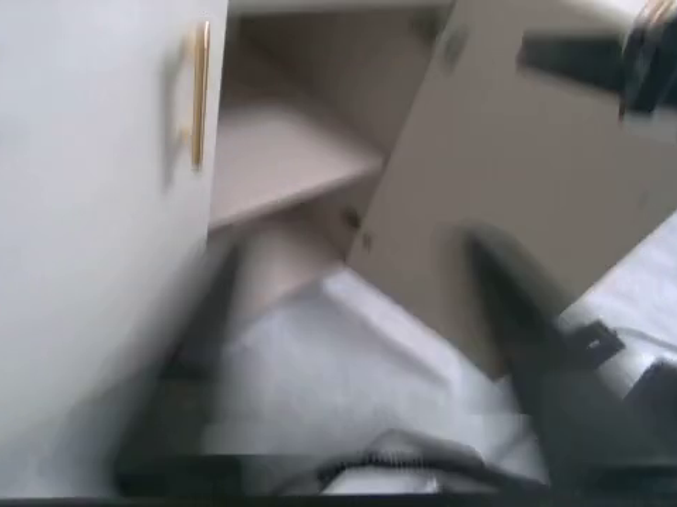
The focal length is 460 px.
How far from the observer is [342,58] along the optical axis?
2.814 ft

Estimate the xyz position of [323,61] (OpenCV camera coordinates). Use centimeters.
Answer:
(-2.9, -37.1, 89.0)

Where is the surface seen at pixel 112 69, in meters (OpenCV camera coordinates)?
(-0.187, -0.152, 0.373)

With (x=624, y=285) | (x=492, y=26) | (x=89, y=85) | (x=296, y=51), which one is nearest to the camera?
(x=89, y=85)

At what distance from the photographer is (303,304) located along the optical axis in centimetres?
112.1

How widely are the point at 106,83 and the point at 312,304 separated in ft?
2.65

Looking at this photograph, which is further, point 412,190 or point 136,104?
point 412,190

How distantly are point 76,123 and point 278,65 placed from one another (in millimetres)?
663

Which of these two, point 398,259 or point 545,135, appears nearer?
point 545,135

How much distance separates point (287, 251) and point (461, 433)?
0.55m

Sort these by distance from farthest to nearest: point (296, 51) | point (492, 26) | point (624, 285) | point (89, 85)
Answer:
point (624, 285)
point (296, 51)
point (492, 26)
point (89, 85)

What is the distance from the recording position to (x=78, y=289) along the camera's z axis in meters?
0.53

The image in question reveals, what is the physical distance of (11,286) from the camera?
46.0cm

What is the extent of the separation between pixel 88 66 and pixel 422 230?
2.099 ft

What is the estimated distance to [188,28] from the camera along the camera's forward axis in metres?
0.40

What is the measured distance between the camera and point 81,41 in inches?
13.42

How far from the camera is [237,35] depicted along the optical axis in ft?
3.27

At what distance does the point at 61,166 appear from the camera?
1.323 feet

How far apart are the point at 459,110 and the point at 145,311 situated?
0.56 m

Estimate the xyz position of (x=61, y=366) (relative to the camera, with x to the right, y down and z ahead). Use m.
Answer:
(-0.377, 0.155, 0.608)

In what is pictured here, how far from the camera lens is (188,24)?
39.1cm

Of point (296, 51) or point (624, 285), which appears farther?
point (624, 285)

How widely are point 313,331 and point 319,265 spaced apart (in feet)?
0.52
